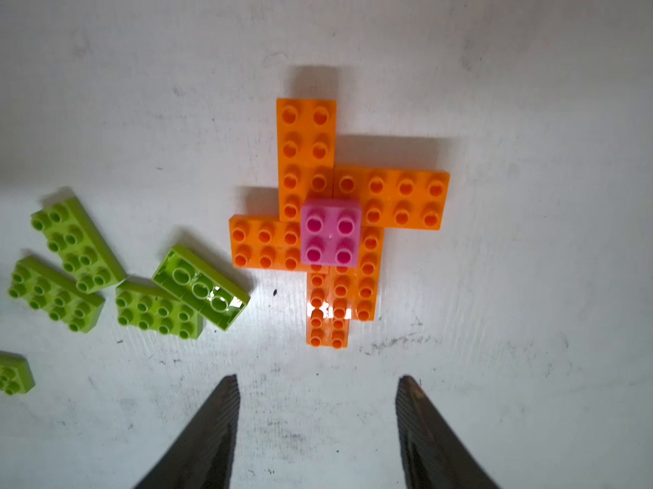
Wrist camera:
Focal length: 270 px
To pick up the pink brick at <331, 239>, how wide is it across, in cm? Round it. Approximately 3 centimeters.
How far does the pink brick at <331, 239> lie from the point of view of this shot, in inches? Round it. Close to 6 inches.
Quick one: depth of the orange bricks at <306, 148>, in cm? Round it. Looks like 15 centimeters.
